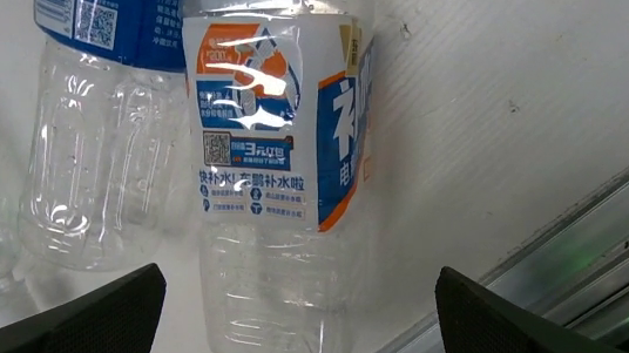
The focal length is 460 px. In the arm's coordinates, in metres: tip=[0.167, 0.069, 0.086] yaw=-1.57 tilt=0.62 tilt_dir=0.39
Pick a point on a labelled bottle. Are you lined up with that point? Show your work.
Labelled bottle: at (278, 9)
Spot straight below the gripper: (350, 213)
Offset right in the image ≈ -0.012 m
Offset up in the image ≈ 0.083 m
Image right, in the arm's axes = (cos(yaw), sin(yaw)) = (cos(-1.57), sin(-1.57)) = (0.001, -1.000)
Image up, in the arm's axes = (-sin(yaw), cos(yaw)) = (1.000, 0.001)
Move = offset right × image right + offset up × image up = -0.012 × (0.001, -1.000) + 0.083 × (1.000, 0.001) = (0.083, 0.012) m
Target = tip + move = (0.167, 0.069) + (0.083, 0.012) = (0.250, 0.081) m
Distance to move = √(0.083² + 0.012²) = 0.084 m
Lined up (within 0.02 m)? 0.084 ≥ 0.02, so no
